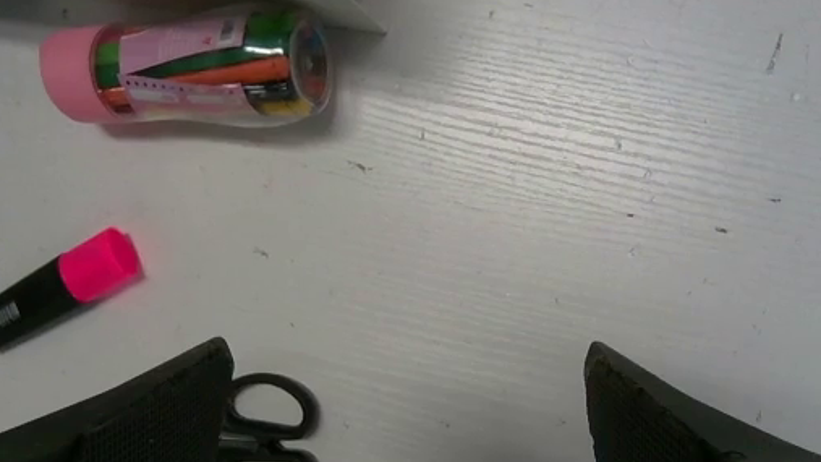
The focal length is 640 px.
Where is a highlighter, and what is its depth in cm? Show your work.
Position in the image: (102, 265)
Edge pixels: (39, 267), (66, 316)
Size in pixels = sqrt((66 - 39)**2 + (316 - 267)**2) = 56 px
True size ~ 2.8 cm
Distance = focal length * true size / size in pixels = 640 * 2.8 / 56 = 32.0 cm
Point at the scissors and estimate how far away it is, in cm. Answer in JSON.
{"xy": [250, 440], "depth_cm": 29.6}
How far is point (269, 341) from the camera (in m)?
0.297
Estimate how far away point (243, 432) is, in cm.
29.5
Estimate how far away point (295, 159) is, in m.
0.289
